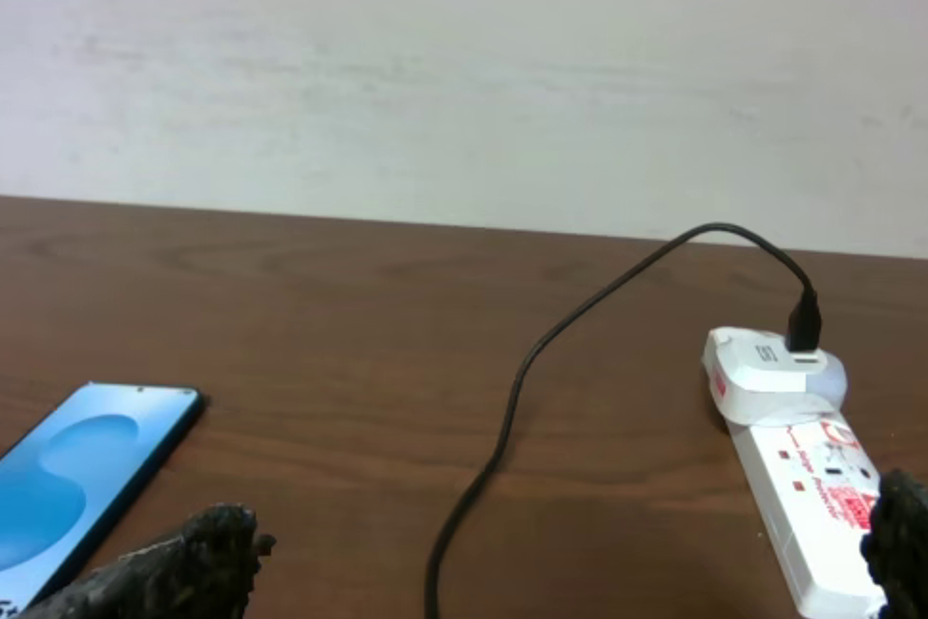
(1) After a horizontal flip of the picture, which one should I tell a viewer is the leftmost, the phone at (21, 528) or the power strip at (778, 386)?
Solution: The power strip.
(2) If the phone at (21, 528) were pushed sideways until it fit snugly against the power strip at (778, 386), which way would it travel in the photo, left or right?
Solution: Right.
